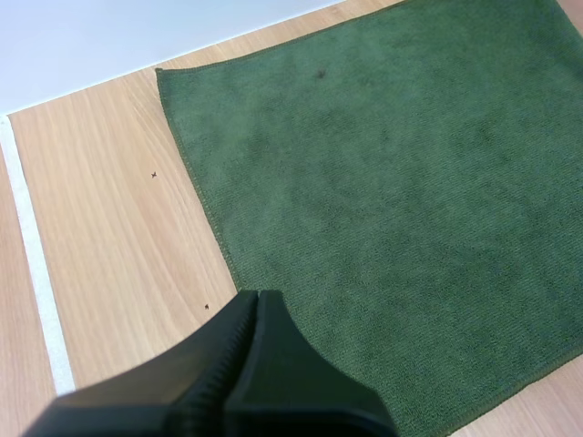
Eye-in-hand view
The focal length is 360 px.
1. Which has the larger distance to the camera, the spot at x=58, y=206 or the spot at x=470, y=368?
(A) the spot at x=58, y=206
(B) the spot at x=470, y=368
(A) the spot at x=58, y=206
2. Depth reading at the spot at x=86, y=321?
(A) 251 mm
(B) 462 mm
(A) 251 mm
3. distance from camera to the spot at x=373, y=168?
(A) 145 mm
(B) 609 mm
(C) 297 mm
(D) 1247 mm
(C) 297 mm
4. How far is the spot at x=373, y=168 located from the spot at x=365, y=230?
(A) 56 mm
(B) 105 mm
(A) 56 mm
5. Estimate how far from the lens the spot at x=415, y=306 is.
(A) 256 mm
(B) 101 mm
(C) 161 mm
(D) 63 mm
(A) 256 mm
